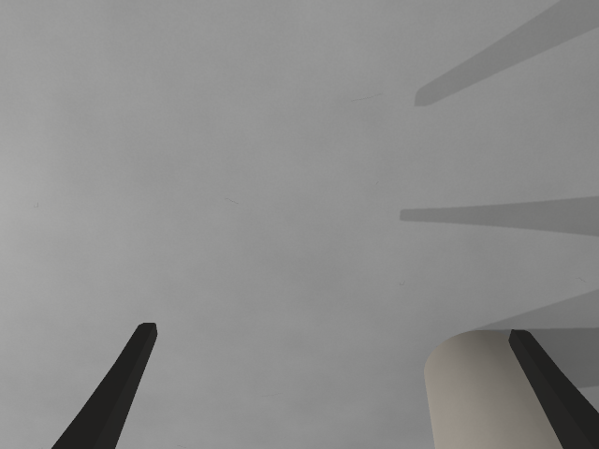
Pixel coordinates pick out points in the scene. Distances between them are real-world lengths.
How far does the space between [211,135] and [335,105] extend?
0.049 metres

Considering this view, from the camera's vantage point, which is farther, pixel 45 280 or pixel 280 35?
pixel 45 280

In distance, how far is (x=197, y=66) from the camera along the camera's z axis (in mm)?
164

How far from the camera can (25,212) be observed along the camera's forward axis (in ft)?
0.628

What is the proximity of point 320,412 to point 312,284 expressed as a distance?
0.280 feet

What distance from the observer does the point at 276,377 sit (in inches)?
9.33

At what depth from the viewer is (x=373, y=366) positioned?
233mm

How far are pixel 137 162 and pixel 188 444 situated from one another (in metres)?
0.171

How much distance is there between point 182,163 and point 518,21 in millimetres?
131

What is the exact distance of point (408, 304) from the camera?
0.704 feet

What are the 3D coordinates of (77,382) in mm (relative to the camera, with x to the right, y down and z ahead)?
(-115, 82, 238)

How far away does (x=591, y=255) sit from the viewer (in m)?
0.202

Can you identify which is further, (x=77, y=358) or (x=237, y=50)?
(x=77, y=358)

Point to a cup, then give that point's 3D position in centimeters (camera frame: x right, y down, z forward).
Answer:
(483, 397), at (7.4, 6.9, 18.5)

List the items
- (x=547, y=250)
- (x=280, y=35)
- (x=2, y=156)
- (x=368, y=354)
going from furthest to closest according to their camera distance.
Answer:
(x=368, y=354)
(x=547, y=250)
(x=2, y=156)
(x=280, y=35)

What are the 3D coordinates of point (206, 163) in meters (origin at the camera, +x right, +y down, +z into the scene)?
(-0.037, -0.024, 0.181)

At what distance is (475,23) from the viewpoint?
0.516 feet

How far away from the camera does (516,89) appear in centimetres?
16.8
